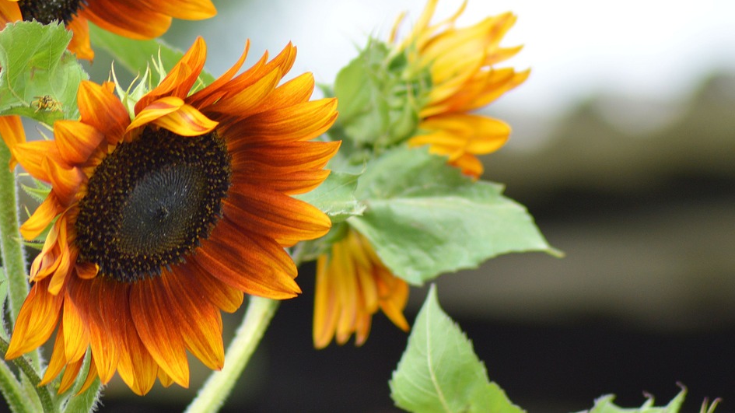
A ruler laid along the dark brown disc floret at (152,203) would read about six centimetres.
The real-world width of the large green leaf at (437,216) is close to four centimetres.
